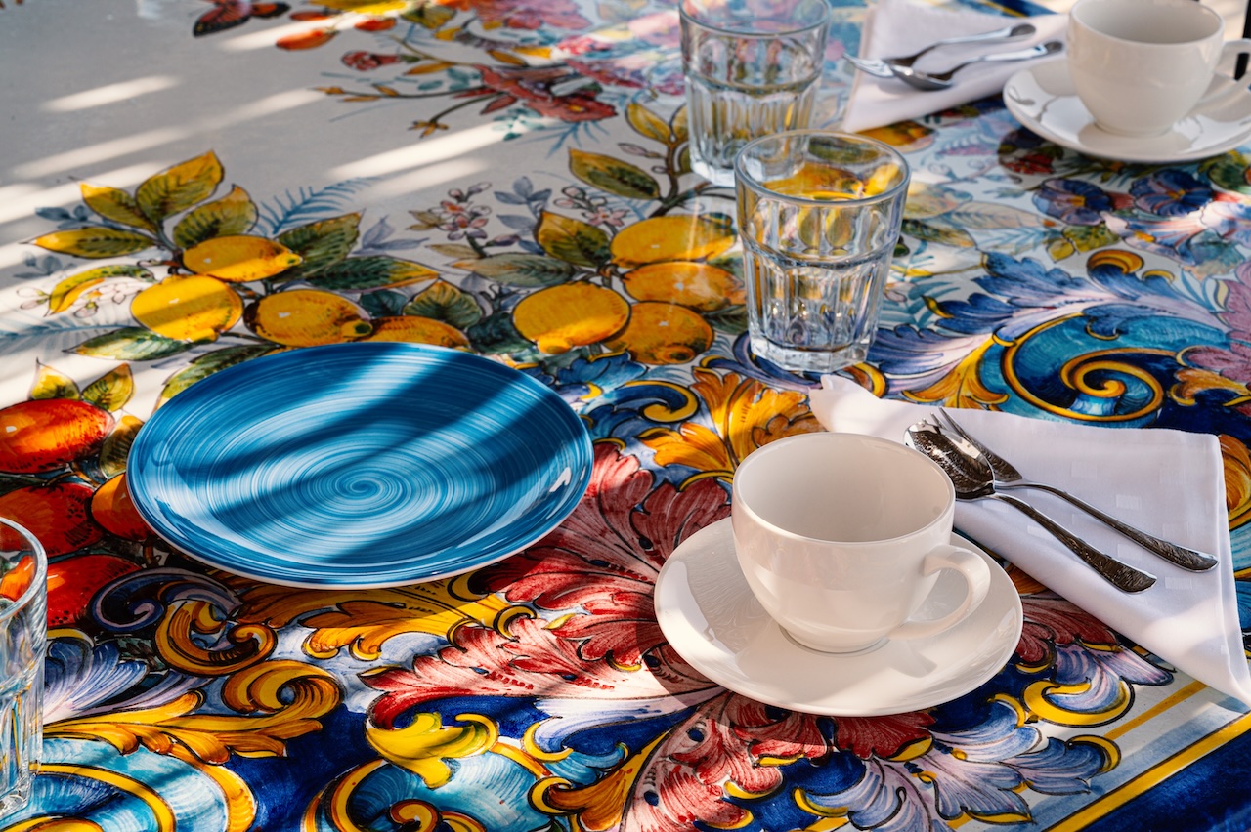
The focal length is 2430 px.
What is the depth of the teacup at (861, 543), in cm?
97.5
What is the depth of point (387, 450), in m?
1.070
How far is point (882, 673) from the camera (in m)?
0.988
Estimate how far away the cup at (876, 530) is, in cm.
97.5
